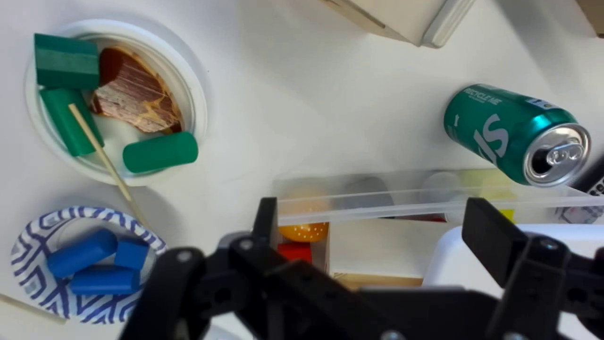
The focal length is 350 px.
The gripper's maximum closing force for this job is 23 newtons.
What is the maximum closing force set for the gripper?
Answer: The maximum closing force is 23 newtons.
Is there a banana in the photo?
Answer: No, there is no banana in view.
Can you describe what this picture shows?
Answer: A dark gripper is above a white surface with green and blue blocks in round dishes, a drink can, and a clear-edged container holding colourful items.
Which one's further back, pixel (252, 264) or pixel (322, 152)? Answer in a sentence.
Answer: I think pixel (322, 152).
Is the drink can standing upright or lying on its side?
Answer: The drink can is lying on its side.
